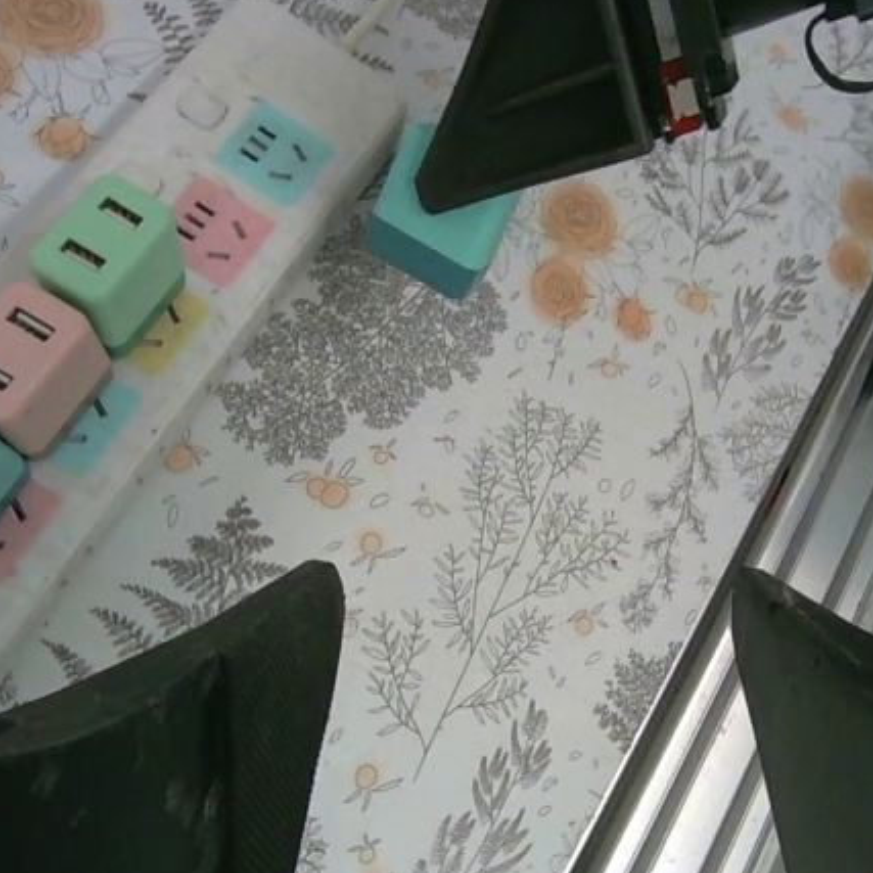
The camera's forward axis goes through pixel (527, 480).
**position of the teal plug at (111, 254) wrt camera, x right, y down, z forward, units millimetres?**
(-124, -67, 237)

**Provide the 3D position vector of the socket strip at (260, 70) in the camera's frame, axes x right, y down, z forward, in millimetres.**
(-106, -163, 315)

